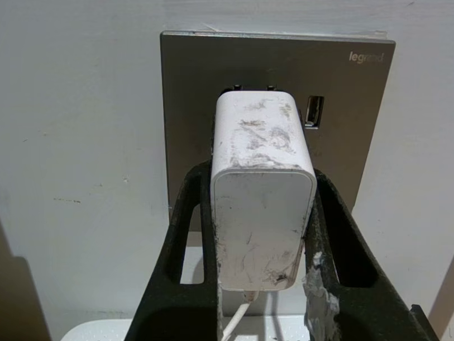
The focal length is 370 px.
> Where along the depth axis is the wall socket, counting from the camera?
about 5.5in
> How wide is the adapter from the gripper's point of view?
about 1.2in
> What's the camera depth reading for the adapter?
about 4.2in
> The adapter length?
about 2.8in
